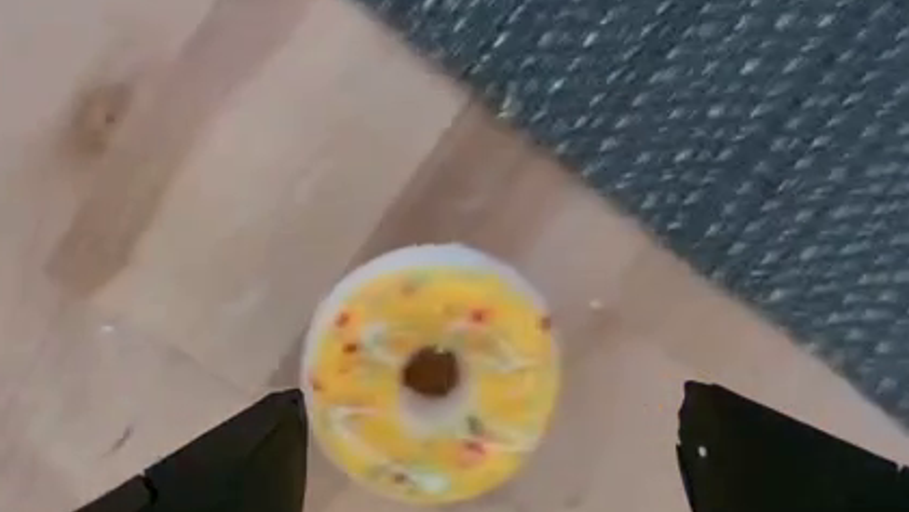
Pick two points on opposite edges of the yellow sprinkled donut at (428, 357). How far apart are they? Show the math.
Real size ≈ 4.7 cm
Edges: (303, 373), (558, 373)
Size in pixels = 558 − 303 = 255 px
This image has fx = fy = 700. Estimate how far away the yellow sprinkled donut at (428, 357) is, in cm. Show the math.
Depth = focal length × real size / size in pixels = 700 × 4.7 / 255 = 12.9 cm
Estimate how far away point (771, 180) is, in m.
0.165
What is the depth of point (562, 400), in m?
0.176
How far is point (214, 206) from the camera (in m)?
0.153
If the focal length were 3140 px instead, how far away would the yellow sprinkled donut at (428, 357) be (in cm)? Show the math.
Depth = focal length × real size / size in pixels = 3140 × 4.7 / 255 = 57.9 cm
